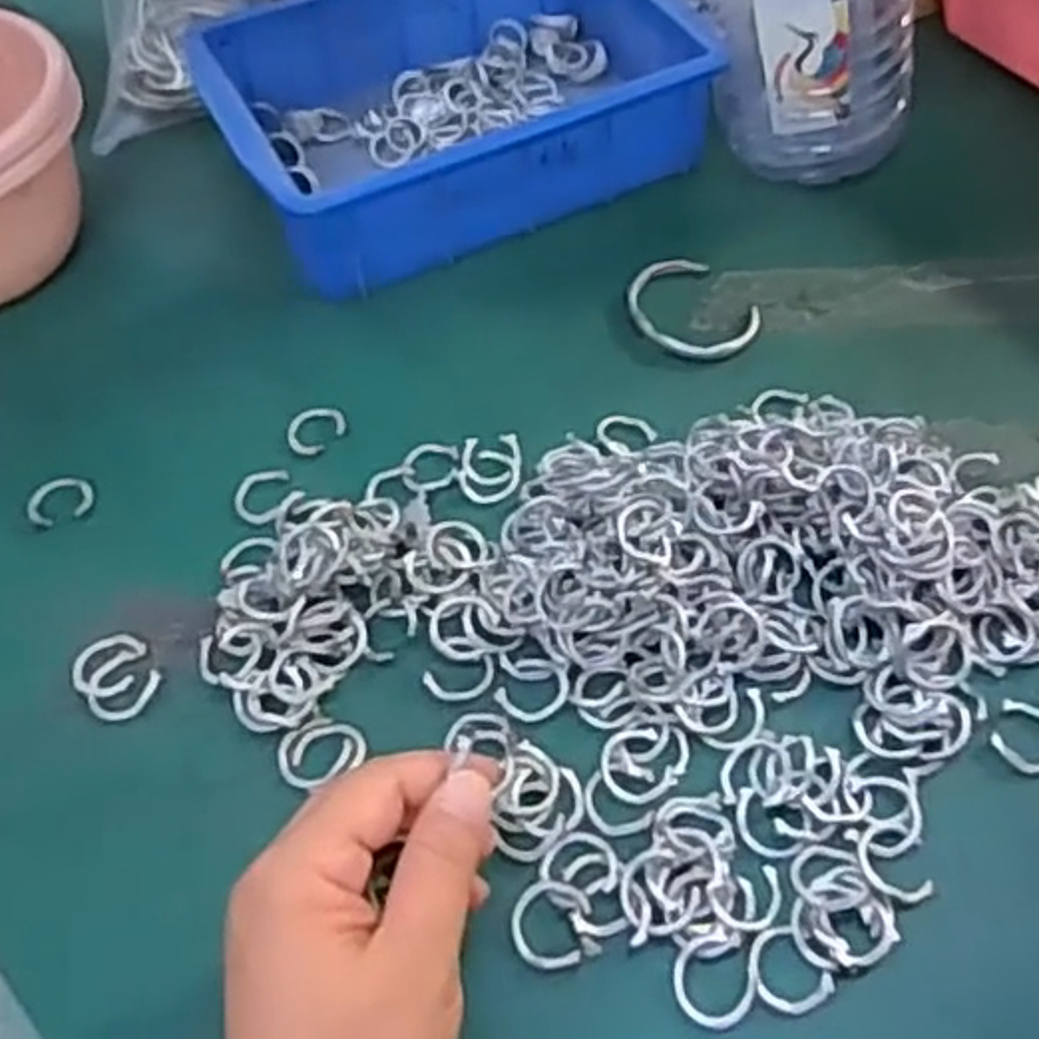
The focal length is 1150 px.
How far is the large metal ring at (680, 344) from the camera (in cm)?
55.8
